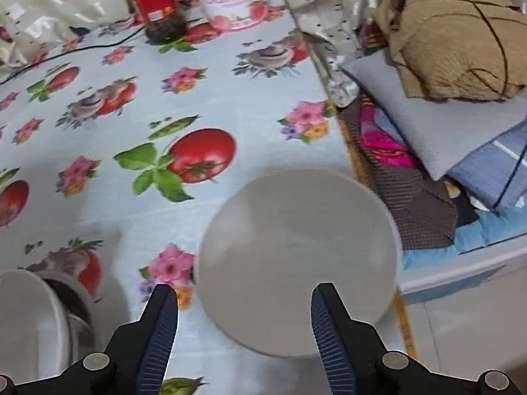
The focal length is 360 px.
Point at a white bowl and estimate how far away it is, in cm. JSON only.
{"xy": [294, 231], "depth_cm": 20.2}
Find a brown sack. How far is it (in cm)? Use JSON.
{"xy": [458, 41], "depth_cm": 39.9}
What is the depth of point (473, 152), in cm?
47.1
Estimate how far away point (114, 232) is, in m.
0.297
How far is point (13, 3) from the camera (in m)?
0.466
